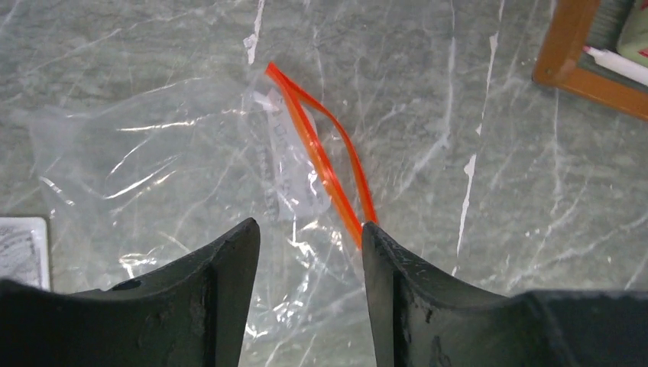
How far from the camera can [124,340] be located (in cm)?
5.5

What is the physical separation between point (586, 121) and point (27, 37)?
52.6cm

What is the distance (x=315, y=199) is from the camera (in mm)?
313

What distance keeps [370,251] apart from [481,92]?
9.89 inches

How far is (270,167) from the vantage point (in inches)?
12.15

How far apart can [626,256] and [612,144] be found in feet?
0.382

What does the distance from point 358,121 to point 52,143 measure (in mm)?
281

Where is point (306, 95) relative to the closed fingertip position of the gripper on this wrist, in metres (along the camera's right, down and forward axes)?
(-0.008, -0.097, 0.142)

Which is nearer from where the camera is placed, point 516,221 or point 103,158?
point 103,158

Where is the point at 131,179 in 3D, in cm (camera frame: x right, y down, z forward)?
(-17.7, -0.6, 30.3)

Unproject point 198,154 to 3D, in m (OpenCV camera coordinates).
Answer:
(-0.115, -0.029, 0.304)

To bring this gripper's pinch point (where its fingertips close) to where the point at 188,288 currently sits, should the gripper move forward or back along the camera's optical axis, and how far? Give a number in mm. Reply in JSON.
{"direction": "back", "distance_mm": 72}

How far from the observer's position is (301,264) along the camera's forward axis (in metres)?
0.318

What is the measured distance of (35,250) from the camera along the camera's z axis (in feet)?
0.986

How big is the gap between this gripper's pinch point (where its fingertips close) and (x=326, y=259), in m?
0.178

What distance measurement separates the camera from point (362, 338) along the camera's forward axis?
327 mm

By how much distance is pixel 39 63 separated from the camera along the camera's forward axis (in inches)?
11.42

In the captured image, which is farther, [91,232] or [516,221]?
[516,221]

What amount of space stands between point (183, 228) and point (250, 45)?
0.590 feet

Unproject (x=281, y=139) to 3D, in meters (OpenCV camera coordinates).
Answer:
(-0.039, -0.043, 0.307)

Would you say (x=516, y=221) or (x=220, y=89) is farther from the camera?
(x=516, y=221)

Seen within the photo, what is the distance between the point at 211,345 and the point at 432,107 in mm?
284

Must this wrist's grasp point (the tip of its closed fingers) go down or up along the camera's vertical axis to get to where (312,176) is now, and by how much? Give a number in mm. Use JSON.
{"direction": "up", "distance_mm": 26}

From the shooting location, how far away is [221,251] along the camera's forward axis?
0.338 ft

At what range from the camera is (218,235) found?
311 millimetres
